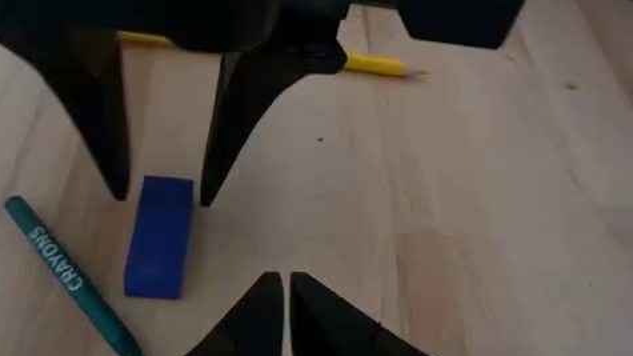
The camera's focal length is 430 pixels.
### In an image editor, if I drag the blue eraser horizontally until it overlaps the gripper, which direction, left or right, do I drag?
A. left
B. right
B

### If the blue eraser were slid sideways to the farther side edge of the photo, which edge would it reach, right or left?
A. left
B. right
B

